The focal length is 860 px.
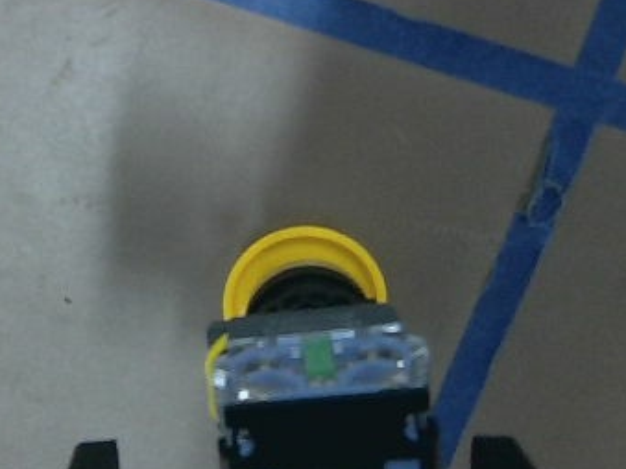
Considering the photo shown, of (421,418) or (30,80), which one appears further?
(30,80)

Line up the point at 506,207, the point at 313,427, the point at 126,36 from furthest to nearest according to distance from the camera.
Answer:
the point at 506,207
the point at 126,36
the point at 313,427

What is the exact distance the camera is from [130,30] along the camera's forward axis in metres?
0.188

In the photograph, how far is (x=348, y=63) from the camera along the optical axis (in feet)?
0.640

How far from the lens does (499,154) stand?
20.4 centimetres

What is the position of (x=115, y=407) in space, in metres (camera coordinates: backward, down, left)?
(-0.218, 0.044, 0.050)

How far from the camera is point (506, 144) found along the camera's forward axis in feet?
0.669

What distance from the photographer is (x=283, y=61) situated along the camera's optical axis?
0.635 feet

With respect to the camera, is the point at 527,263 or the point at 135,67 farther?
the point at 527,263

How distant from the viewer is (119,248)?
20.5 centimetres

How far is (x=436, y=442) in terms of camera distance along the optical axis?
14.5 cm

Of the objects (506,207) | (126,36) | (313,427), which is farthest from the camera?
(506,207)

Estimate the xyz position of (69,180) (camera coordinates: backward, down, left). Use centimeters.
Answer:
(-19.8, -1.3, 5.8)

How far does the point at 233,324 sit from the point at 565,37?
101mm

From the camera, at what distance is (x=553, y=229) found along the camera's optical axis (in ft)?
0.694

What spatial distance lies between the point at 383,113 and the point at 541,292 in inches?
2.35

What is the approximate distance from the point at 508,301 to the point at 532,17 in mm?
68

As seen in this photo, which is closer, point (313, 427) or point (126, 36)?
point (313, 427)

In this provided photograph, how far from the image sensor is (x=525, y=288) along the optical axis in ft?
0.709

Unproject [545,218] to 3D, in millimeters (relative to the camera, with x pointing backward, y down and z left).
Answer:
(-211, -4, -55)

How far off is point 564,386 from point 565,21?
0.091 metres

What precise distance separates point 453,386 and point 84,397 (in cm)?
9.3

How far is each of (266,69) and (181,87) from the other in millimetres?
20
